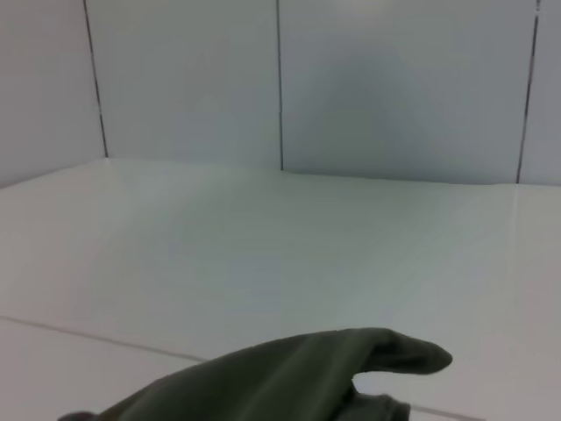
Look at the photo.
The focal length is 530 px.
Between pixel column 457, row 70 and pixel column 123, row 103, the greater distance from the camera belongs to pixel column 123, row 103.
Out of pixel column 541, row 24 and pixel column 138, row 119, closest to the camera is pixel column 541, row 24.
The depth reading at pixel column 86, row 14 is 102.6 cm.
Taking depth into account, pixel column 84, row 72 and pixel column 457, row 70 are 68.8 cm apart.
